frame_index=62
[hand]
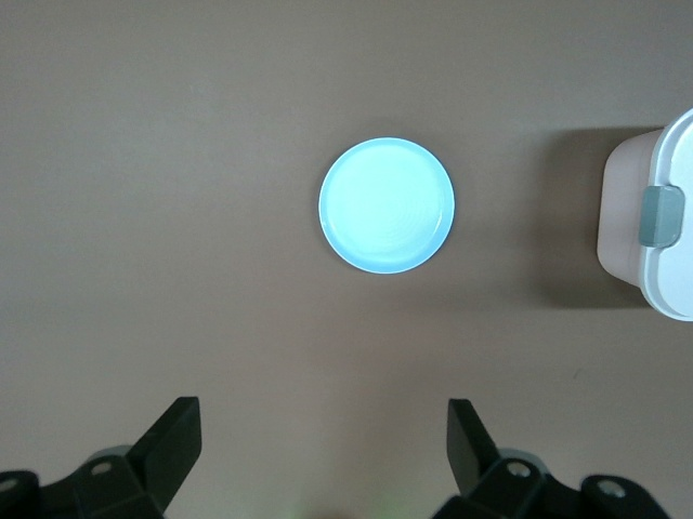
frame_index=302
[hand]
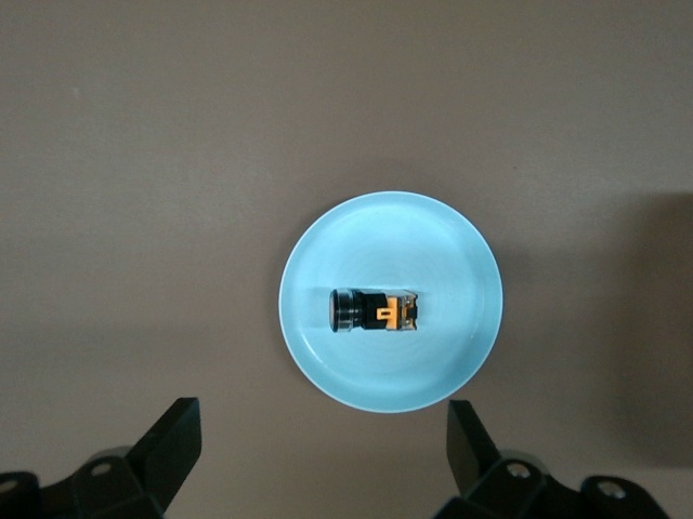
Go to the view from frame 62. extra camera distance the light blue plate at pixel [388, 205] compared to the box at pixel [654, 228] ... 6 inches
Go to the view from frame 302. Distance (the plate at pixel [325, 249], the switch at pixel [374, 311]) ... 3 inches
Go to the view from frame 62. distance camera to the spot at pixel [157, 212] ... 23 inches
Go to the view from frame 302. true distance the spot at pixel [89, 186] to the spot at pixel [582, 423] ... 19 inches
